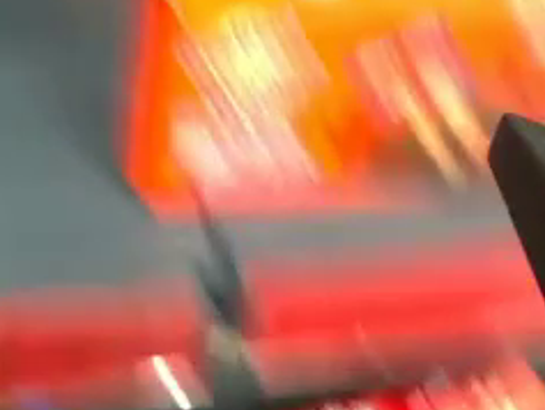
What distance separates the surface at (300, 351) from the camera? 31.6 cm
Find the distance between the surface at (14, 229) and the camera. 30.1 cm
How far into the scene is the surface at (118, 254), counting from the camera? 30.5 cm
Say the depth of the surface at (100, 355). 28.3 cm
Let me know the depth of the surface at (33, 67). 36.5 cm
